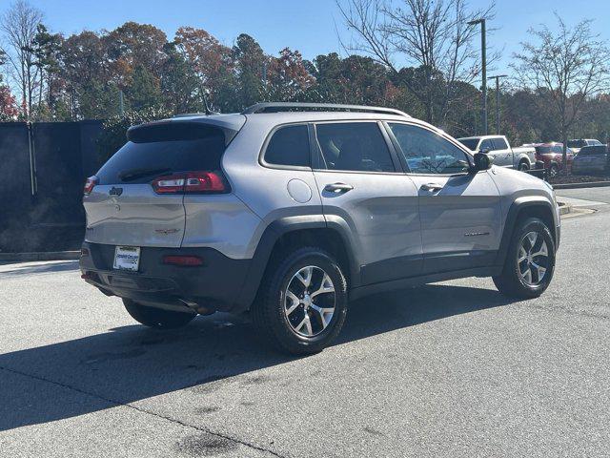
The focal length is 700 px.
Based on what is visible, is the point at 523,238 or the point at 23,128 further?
the point at 23,128

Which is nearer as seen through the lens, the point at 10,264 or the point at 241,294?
the point at 241,294

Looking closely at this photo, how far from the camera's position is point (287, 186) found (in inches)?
205

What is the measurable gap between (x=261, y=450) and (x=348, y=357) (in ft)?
5.79

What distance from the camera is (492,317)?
21.0ft

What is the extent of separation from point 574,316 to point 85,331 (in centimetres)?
445

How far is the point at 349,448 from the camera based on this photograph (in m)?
3.63

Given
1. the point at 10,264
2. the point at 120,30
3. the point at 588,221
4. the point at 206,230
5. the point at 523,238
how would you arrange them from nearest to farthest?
the point at 206,230 → the point at 523,238 → the point at 10,264 → the point at 588,221 → the point at 120,30

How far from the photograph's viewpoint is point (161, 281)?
4.88m

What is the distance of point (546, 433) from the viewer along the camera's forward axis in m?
3.77

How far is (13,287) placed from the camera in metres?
9.27

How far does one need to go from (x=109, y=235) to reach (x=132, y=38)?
6649cm

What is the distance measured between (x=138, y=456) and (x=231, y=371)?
1.48 m

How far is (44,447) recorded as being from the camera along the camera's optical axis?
378cm

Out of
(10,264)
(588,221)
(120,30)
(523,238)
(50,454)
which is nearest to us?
(50,454)

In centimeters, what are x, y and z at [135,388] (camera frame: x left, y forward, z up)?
(114, 473, -108)

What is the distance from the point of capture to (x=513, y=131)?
168 ft

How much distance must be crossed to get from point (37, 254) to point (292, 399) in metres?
9.88

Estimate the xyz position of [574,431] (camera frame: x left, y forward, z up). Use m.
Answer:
(-1.45, 3.78, -1.09)

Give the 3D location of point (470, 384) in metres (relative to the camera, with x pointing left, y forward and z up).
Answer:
(-1.08, 4.57, -1.01)

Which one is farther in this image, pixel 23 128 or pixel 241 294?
pixel 23 128

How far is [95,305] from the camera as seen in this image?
7.66 m

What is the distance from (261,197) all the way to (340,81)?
14.1 meters
